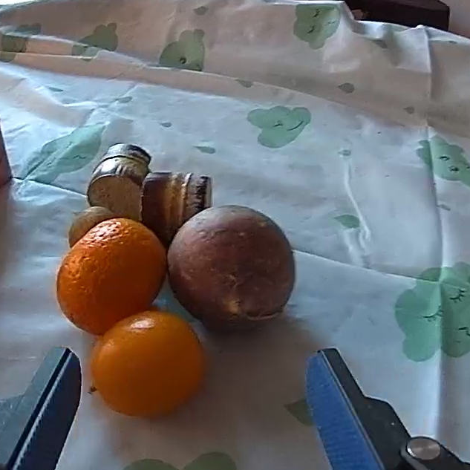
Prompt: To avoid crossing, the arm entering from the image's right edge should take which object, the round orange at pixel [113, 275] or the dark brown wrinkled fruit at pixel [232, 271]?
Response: the dark brown wrinkled fruit

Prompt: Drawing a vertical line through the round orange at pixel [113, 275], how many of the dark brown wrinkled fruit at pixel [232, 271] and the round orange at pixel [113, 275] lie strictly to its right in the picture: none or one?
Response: one

